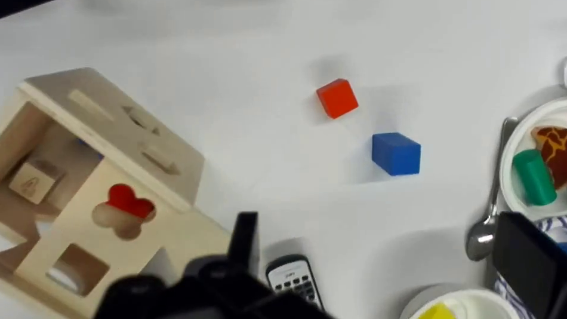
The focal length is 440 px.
- the spot at pixel <207, 110> observed depth: 447 millimeters.
- the spot at pixel <284, 40> distance from viewpoint: 438 millimeters.
- Distance (the spot at pixel <330, 276>, the spot at pixel <379, 143>): 171 millimeters.
- Euclidean the spot at pixel <216, 205>–the spot at pixel <233, 183>: 31 millimeters.
